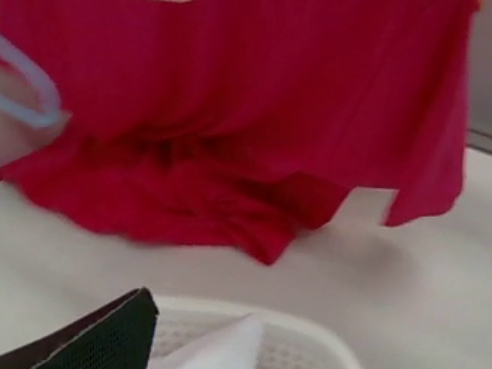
Robot, is the basket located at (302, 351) under 0.4 m from your finger tips? yes
